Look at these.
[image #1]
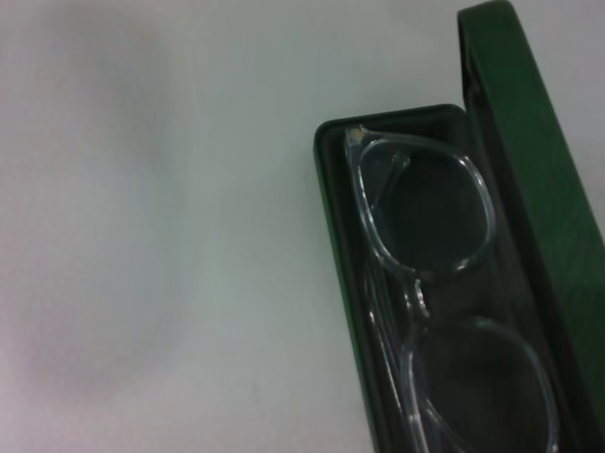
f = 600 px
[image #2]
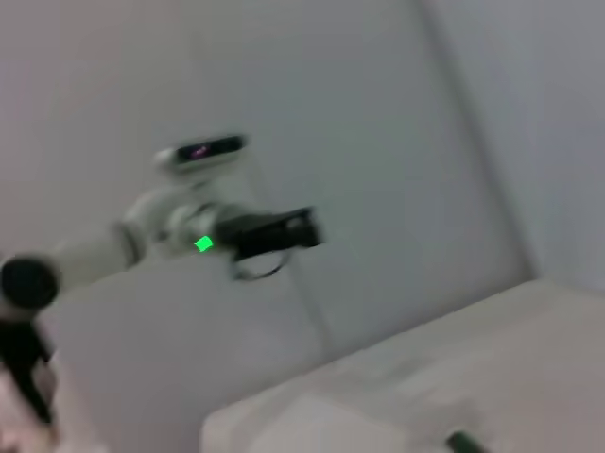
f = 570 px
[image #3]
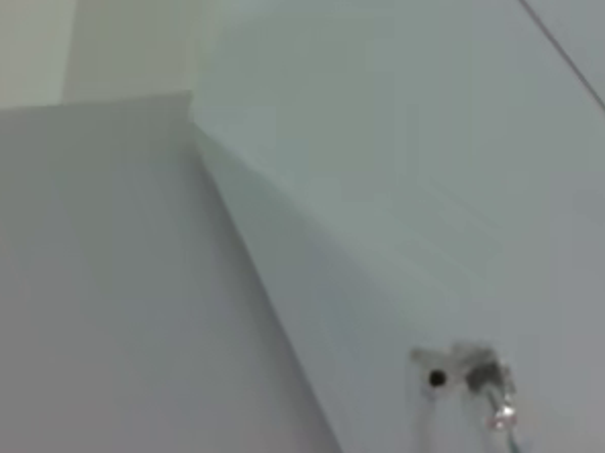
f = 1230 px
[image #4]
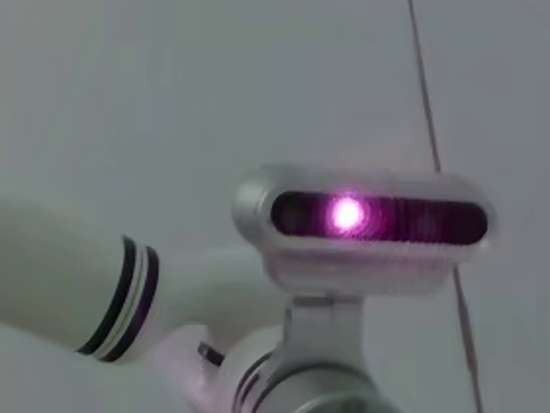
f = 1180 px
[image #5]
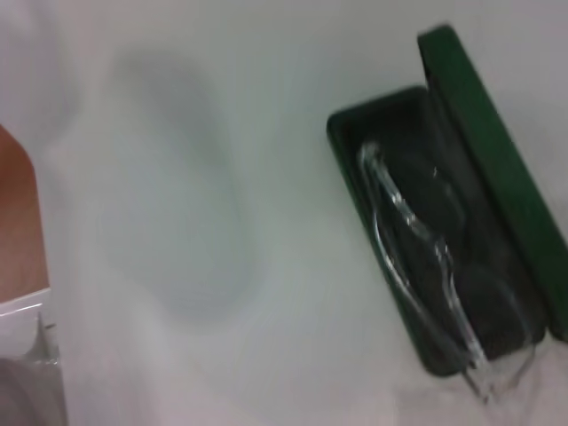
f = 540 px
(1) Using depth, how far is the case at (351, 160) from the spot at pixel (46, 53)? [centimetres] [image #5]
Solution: In the real scene, the case at (351, 160) and the spot at pixel (46, 53) are separated by 21.0cm, point to point.
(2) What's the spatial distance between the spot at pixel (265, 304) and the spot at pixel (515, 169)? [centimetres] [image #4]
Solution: Straight-line distance, the spot at pixel (265, 304) to the spot at pixel (515, 169): 28.2cm.
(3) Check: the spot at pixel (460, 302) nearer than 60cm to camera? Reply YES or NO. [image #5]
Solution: YES
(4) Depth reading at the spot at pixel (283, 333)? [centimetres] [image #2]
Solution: From where the picture was taken, the spot at pixel (283, 333) is about 91.4cm away.
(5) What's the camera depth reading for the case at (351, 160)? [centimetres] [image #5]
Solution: The distance between the lens and the case at (351, 160) is 31.1cm.
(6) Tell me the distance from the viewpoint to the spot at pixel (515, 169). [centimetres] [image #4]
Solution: Looking through the camera, the spot at pixel (515, 169) is about 73.9cm away.
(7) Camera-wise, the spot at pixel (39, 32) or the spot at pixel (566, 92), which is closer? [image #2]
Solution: Depth-wise, of the spot at pixel (39, 32) and the spot at pixel (566, 92), the nearer is the spot at pixel (566, 92).
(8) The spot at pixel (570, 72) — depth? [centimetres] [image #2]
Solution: The distance from the camera to the spot at pixel (570, 72) is 64.0cm.
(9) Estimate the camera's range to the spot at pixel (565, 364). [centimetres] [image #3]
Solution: The spot at pixel (565, 364) sits 62.1cm from the camera.
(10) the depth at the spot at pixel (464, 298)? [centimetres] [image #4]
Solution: The estimated depth of the spot at pixel (464, 298) from the camera is 74.3cm.
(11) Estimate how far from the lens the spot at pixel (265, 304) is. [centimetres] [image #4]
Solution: The depth of the spot at pixel (265, 304) is 51.3cm.
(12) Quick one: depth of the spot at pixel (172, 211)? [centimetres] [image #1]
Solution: The range from the camera to the spot at pixel (172, 211) is 24.9cm.
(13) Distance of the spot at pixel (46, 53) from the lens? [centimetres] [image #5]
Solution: The spot at pixel (46, 53) has a depth from the camera of 35.2cm.
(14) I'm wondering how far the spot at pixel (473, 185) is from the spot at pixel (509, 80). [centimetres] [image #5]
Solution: In the real scene, the spot at pixel (509, 80) and the spot at pixel (473, 185) are separated by 7.5cm, point to point.
